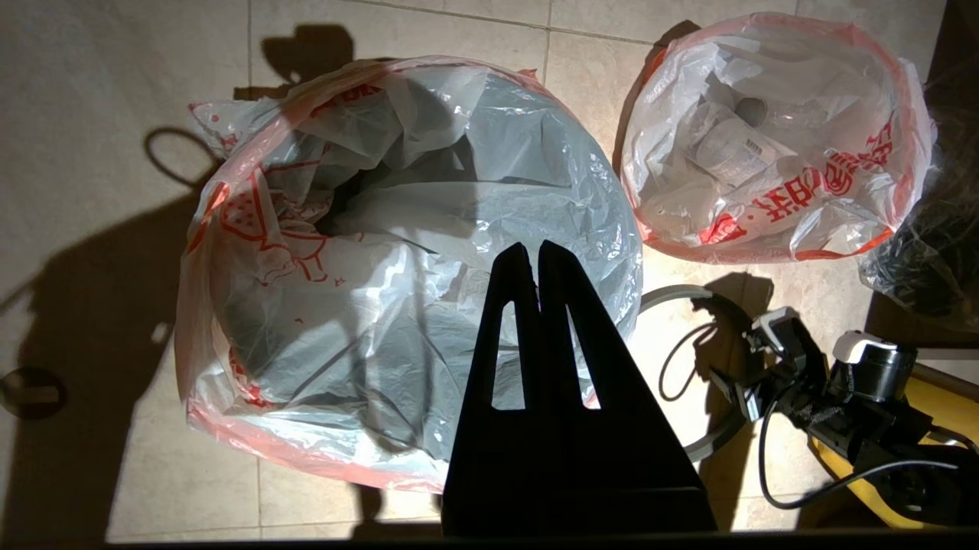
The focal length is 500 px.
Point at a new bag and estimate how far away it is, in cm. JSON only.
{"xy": [428, 229], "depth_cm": 33.4}
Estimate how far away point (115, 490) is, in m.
0.57
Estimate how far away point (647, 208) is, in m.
0.54
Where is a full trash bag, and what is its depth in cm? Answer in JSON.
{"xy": [765, 153], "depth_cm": 42.6}
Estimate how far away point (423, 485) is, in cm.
32.8
